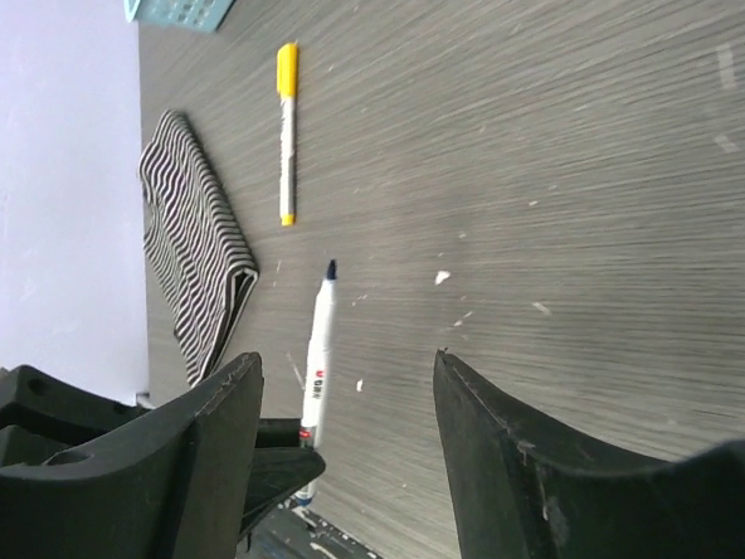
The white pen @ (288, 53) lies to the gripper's left.
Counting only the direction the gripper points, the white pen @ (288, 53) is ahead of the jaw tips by 31.2 centimeters.
